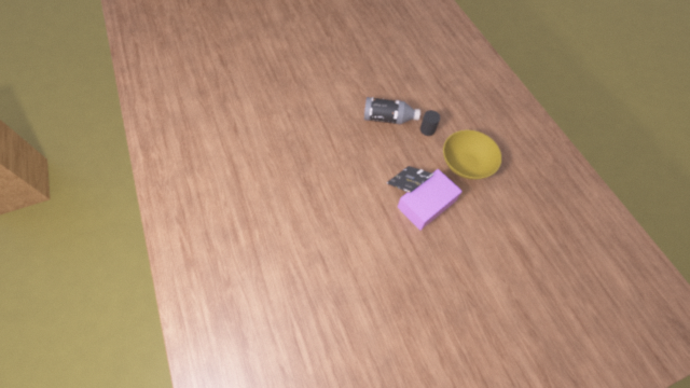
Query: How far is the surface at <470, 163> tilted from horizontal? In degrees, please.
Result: 0 deg.
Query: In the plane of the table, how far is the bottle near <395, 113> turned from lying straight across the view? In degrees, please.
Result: 8 deg.
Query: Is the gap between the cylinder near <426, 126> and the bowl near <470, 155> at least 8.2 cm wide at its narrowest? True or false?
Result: False.
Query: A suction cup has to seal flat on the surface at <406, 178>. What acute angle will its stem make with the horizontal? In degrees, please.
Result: 53 deg.
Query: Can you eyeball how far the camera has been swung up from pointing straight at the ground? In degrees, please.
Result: 28 deg.
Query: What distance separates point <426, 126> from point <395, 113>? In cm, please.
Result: 9.5 cm.
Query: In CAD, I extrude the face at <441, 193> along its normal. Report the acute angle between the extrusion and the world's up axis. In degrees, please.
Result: 0 deg.
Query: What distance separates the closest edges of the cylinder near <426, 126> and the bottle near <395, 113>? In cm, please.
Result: 1.0 cm.
